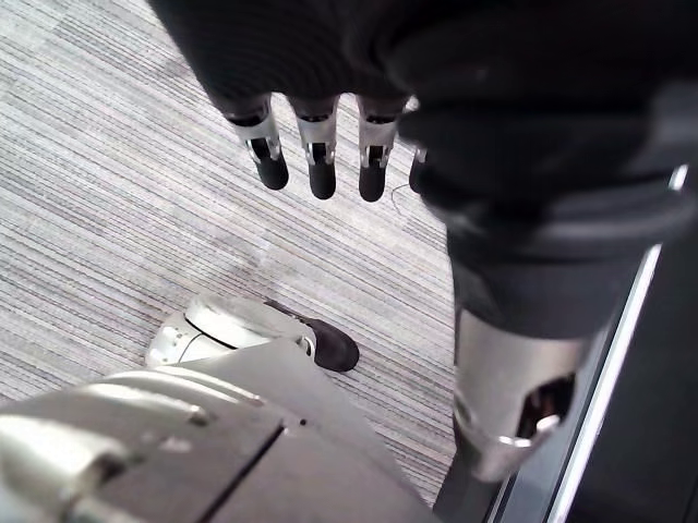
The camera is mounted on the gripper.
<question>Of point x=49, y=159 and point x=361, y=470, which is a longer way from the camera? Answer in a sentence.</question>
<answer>Comparing how far point x=49, y=159 and point x=361, y=470 are from the camera, the farther is point x=49, y=159.</answer>
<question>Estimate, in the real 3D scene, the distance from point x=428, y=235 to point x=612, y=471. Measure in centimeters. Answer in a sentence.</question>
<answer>Point x=428, y=235 and point x=612, y=471 sit about 43.8 centimeters from each other.</answer>
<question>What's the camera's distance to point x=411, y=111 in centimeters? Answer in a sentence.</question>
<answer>In this image, the depth of point x=411, y=111 is roughly 8.9 centimeters.</answer>
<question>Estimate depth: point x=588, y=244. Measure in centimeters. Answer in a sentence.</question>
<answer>From the viewpoint of this photo, point x=588, y=244 is 7.3 centimeters away.</answer>
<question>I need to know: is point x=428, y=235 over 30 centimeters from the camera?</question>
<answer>Yes.</answer>
